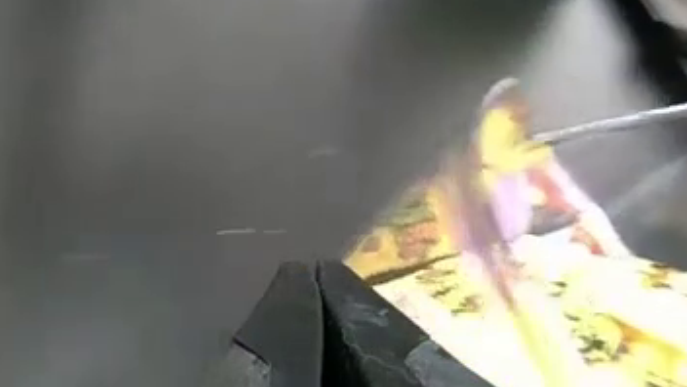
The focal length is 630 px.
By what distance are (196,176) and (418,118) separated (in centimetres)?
12.2

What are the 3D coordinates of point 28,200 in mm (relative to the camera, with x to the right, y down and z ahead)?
(-88, 2, 166)

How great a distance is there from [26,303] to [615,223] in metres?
0.28

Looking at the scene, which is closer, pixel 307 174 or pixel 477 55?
pixel 307 174

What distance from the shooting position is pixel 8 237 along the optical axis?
0.517ft

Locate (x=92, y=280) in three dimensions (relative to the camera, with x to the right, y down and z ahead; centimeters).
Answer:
(-6.8, 2.4, 16.5)

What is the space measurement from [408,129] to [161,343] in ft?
0.50

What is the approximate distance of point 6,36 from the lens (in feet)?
0.62

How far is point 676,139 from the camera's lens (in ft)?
1.42

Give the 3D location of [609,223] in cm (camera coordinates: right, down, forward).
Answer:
(12.7, 1.4, 33.3)

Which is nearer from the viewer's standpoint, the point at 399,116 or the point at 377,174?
the point at 377,174

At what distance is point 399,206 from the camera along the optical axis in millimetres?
252

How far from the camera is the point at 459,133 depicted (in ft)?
0.99

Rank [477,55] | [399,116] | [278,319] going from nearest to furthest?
[278,319] → [399,116] → [477,55]

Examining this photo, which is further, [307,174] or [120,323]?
[307,174]

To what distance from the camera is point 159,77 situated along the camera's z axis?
0.22m

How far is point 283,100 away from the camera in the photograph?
0.25 meters

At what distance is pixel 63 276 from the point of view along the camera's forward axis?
161mm

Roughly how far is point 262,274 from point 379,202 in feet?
0.22

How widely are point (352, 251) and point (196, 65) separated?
89mm

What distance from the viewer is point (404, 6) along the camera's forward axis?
1.113 feet

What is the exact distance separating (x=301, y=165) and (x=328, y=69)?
0.194 feet

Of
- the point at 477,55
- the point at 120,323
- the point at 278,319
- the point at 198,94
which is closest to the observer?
the point at 278,319
